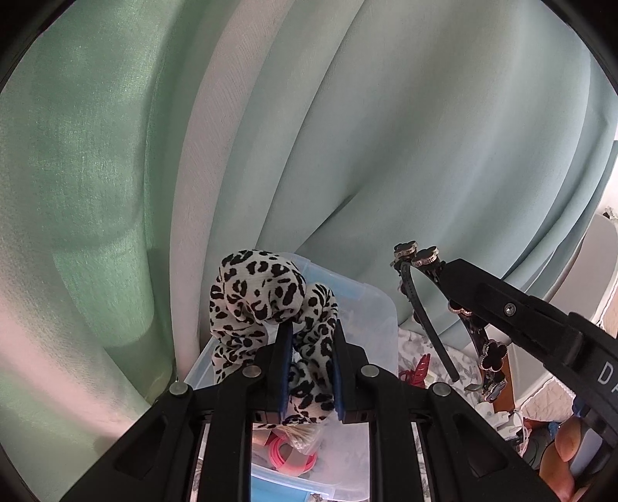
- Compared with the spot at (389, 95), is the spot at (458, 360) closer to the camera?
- No.
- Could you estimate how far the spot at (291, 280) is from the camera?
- Roughly 10.7 cm.
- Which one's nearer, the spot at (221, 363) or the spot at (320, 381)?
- The spot at (320, 381).
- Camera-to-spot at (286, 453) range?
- Roughly 22.0 cm.
